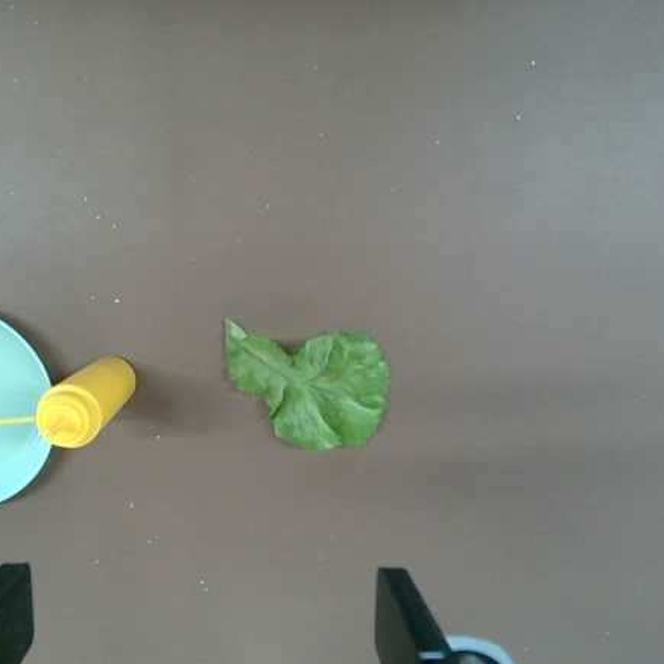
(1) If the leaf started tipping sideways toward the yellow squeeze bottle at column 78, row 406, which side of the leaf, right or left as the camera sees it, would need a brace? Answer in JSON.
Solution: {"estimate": "left"}
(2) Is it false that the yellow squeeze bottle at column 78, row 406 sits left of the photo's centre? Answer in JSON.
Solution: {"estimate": "no"}
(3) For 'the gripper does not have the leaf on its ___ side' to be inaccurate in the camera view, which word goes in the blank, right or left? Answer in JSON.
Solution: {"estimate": "right"}
